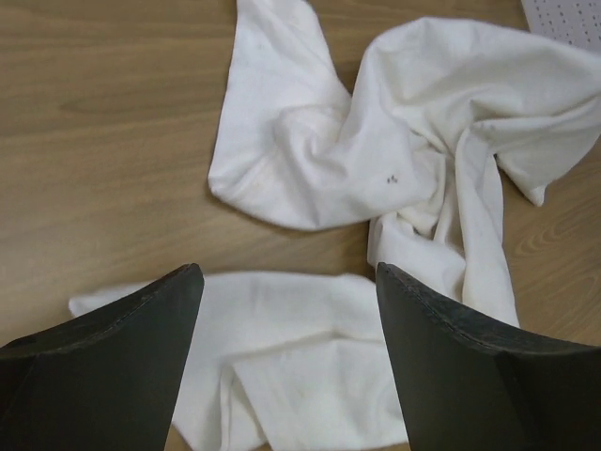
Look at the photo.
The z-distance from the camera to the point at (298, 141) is 0.24 meters.
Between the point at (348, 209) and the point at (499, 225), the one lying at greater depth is the point at (499, 225).
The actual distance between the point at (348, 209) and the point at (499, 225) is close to 0.18 meters.
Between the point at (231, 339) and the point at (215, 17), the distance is 0.23 meters.
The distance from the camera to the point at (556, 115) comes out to 0.29 meters.
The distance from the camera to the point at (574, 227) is 0.44 meters.
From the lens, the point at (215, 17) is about 0.27 meters away.
